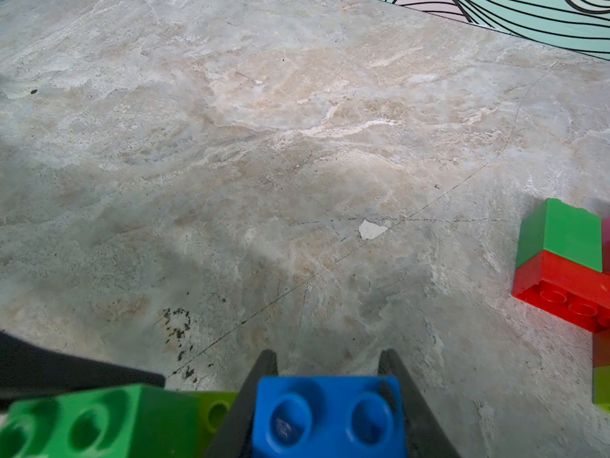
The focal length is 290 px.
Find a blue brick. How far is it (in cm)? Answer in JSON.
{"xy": [329, 421], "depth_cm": 5.9}
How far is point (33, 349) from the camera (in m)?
0.076
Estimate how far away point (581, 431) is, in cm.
15.5
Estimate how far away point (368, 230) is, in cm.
21.2
